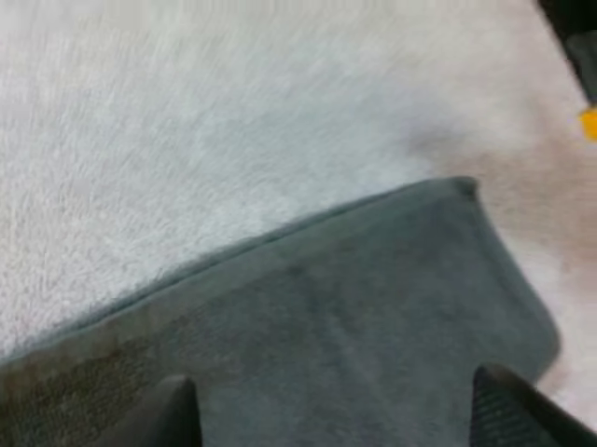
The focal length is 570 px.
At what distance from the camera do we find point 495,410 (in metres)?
0.09

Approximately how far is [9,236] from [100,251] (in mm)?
30

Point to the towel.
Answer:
[326, 318]

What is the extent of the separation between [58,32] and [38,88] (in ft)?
0.11

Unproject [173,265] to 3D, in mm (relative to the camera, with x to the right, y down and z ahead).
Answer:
(-53, 13, 221)

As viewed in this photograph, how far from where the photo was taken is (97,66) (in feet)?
0.79

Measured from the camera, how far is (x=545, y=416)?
0.08 m

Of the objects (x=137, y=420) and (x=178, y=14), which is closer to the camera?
(x=137, y=420)

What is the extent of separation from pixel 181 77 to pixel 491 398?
21.5 centimetres

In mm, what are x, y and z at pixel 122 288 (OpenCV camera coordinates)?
(-68, 20, 207)

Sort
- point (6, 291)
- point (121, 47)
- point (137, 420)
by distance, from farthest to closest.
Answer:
point (121, 47)
point (6, 291)
point (137, 420)

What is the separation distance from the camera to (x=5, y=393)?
0.17 m

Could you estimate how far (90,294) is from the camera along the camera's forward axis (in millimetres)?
200

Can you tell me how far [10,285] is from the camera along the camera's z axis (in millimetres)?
186

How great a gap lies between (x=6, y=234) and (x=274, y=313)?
10.1cm

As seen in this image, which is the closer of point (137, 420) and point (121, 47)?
point (137, 420)

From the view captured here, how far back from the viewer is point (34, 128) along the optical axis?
0.21 meters

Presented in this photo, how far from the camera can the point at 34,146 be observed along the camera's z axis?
8.28 inches
